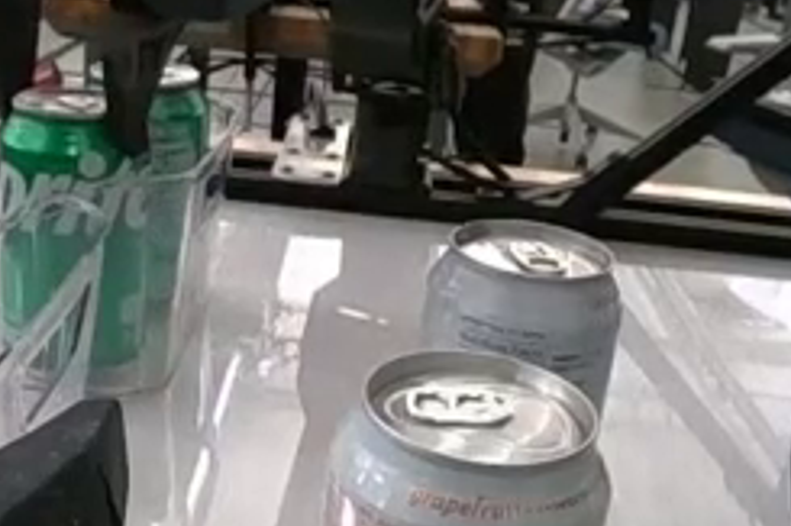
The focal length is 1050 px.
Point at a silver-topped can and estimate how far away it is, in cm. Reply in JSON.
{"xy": [524, 292], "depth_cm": 32.1}
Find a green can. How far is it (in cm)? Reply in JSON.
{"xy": [62, 162], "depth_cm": 44.0}
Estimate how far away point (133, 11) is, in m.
0.391
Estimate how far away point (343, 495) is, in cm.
23.4
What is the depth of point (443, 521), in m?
0.220
